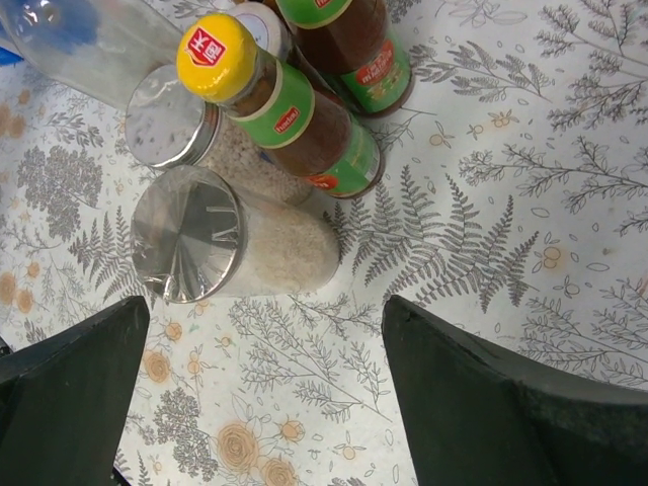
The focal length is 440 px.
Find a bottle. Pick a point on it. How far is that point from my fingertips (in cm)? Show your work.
Where the fingertips would meet: at (263, 302), depth ≈ 14.9 cm
Bottle: at (307, 132), depth ≈ 22.3 cm
Forward = object depth - fingertip depth = 22.3 - 14.9 = 7.4 cm
Right of the fingertips ≈ 2.2 cm
Down from the fingertips ≈ -7.7 cm
Straight-line distance = √(forward² + right² + down²) = √(7.4² + 2.2² + (-7.7)²) = 10.9 cm
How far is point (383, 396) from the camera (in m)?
0.315
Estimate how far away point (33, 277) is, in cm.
51.2
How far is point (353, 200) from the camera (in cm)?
33.6
